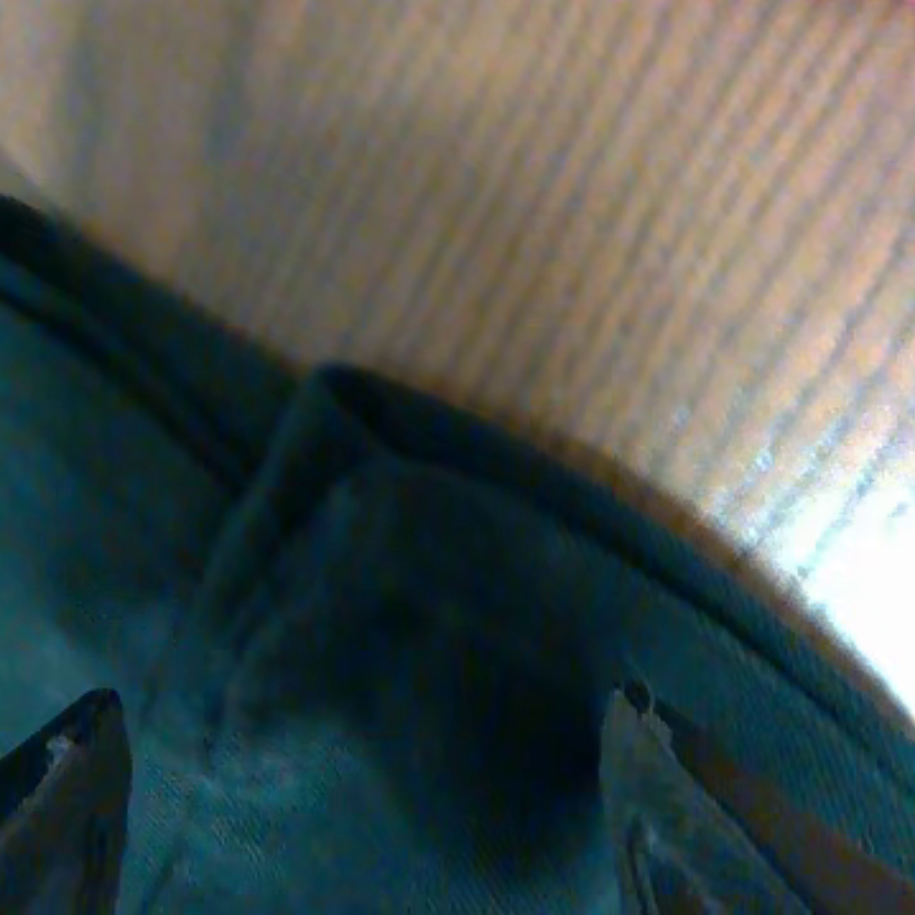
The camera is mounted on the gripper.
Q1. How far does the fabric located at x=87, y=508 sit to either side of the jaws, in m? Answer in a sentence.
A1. Compared with the fingertips, the fabric located at x=87, y=508 sits off to the side by 0.042 m left.

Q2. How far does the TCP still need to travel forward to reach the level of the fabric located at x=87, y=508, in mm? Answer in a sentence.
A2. The fabric located at x=87, y=508 lies ahead of the gripper tips, along the gripper axis, by 41 mm.

